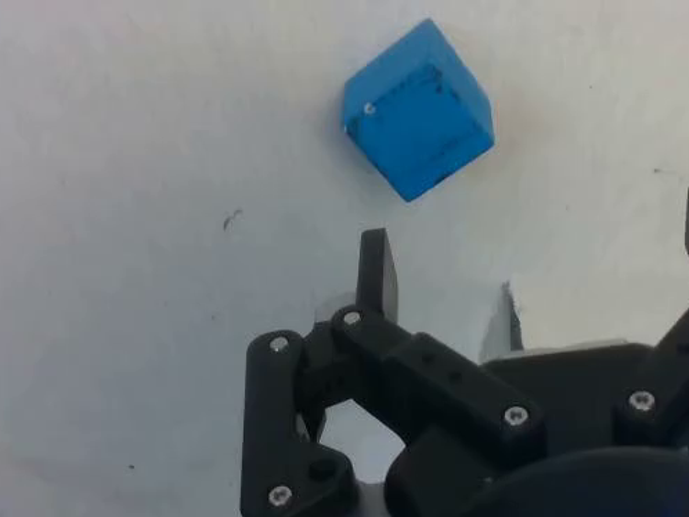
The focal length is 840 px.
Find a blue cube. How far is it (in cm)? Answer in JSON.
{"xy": [417, 109], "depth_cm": 36.0}
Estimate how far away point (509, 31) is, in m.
0.392
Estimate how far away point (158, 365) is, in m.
0.516
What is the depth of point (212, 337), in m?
0.503
